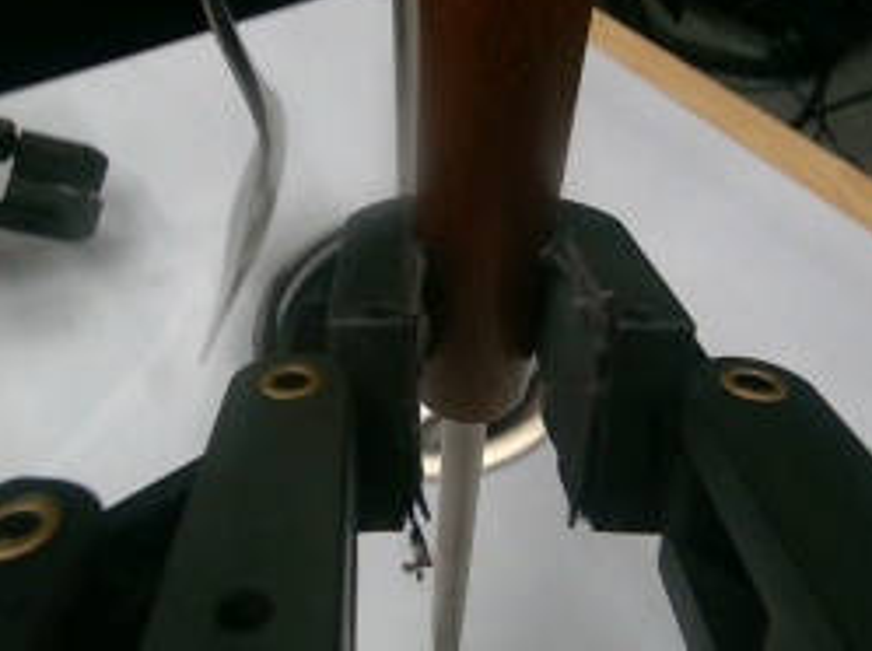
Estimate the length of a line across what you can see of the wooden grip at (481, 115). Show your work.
Actual size ≈ 1.7 cm
Endpoints: (417, 113), (571, 118)
Size in the image = √((571 - 417)² + (118 - 113)²) = 154 px
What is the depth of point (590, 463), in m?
0.078
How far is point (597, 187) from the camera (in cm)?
40.9
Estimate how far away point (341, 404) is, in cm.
6.8
